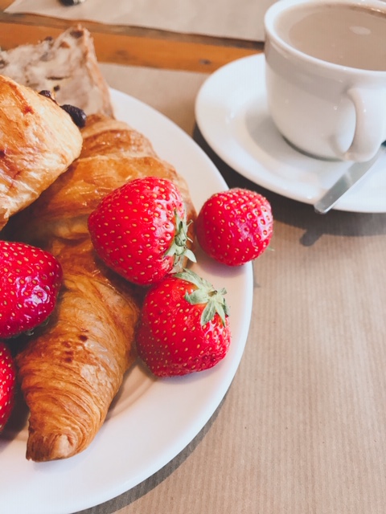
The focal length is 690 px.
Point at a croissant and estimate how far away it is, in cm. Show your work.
Pixel: (84, 298)
Edge pixels: (58, 457), (108, 120)
Apparent span = sqrt((108 - 58)^2 + (457 - 120)^2) = 341 px
Physical span ≈ 12.4 cm
Depth = focal length * physical span / apparent span = 690 * 12.4 / 341 = 25.1 cm
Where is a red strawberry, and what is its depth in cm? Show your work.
Pixel: (141, 230)
Edge pixels: (138, 283), (145, 177)
Apparent span = sqrt((145 - 138)^2 + (283 - 177)^2) = 106 px
Physical span ≈ 3.8 cm
Depth = focal length * physical span / apparent span = 690 * 3.8 / 106 = 24.7 cm
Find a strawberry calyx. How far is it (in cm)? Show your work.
Pixel: (180, 242)
Edge pixels: (176, 210), (178, 267)
Apparent span = sqrt((178 - 176)^2 + (267 - 210)^2) = 57 px
Physical span ≈ 2.1 cm
Depth = focal length * physical span / apparent span = 690 * 2.1 / 57 = 25.4 cm
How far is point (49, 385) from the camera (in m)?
0.228
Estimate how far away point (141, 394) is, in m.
0.245
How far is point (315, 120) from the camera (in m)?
0.329
